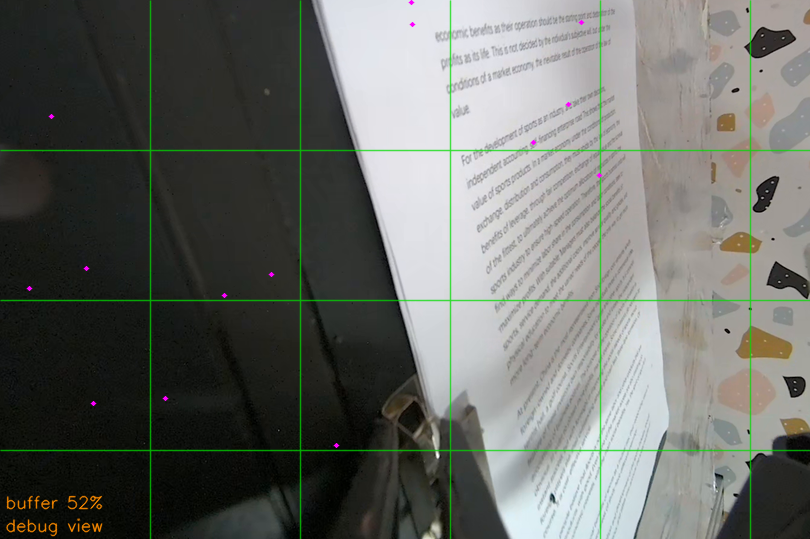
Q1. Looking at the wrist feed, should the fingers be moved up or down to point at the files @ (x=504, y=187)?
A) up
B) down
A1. A

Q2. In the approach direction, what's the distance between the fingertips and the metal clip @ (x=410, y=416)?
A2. 0.7 centimetres

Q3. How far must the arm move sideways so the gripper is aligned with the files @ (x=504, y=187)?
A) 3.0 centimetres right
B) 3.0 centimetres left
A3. A

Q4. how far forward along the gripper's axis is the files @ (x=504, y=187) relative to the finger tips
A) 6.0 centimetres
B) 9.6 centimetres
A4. A

